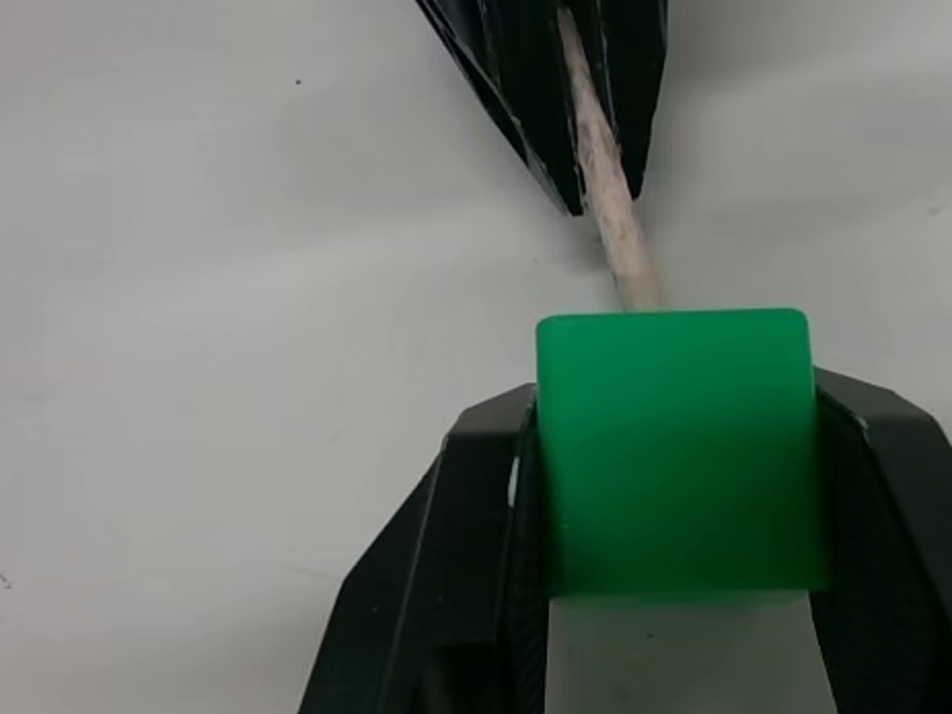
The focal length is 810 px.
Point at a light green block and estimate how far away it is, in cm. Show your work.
Position in the image: (677, 449)
Opposite edges: (671, 311), (689, 598)
Span in pixels = √((689 − 671)² + (598 − 311)²) = 288 px
Real span ≈ 2.8 cm
Depth = focal length × real span / span in pixels = 810 × 2.8 / 288 = 7.9 cm
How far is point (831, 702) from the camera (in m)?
0.089
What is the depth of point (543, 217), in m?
0.114
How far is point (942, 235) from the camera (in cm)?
11.1
